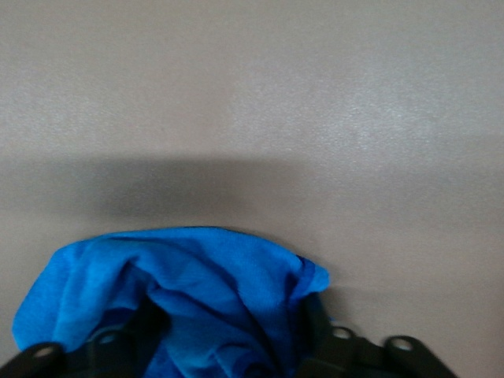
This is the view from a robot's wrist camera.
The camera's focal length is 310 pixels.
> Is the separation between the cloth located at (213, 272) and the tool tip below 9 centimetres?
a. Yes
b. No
a
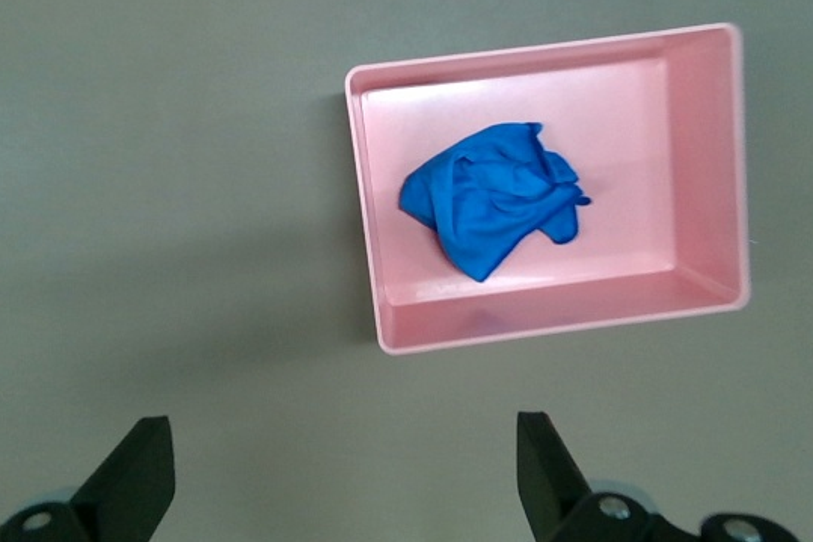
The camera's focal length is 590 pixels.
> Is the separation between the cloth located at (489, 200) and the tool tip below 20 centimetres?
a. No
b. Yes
a
